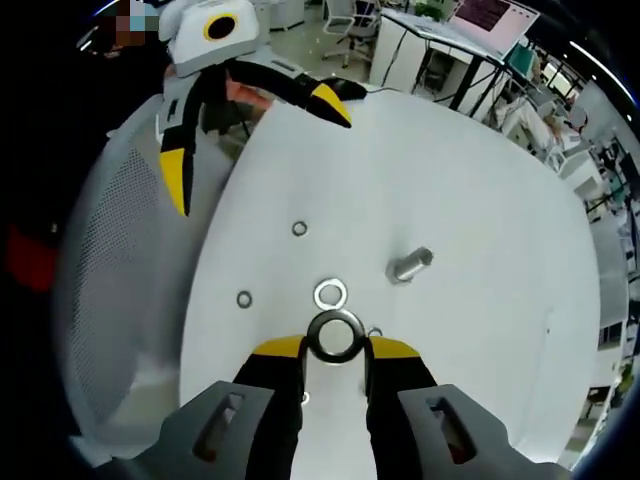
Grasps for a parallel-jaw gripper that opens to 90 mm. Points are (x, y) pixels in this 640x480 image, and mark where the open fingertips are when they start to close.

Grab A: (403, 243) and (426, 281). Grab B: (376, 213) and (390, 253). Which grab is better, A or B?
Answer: A

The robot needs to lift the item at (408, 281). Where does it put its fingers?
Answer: [[401, 247], [421, 283]]

